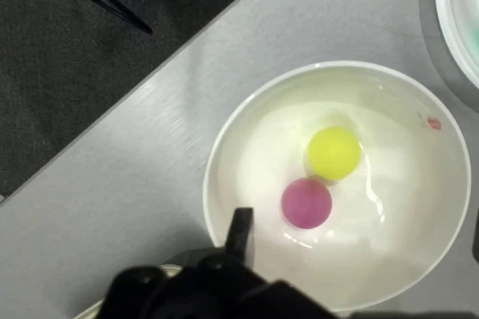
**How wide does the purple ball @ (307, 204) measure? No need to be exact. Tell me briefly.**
39 millimeters or so.

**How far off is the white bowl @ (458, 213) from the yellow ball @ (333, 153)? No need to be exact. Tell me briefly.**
Looks like 93 millimeters.

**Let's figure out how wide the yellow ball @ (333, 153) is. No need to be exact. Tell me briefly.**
Best guess: 40 millimeters.

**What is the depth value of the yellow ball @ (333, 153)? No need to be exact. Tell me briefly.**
The yellow ball @ (333, 153) sits about 292 millimeters away.

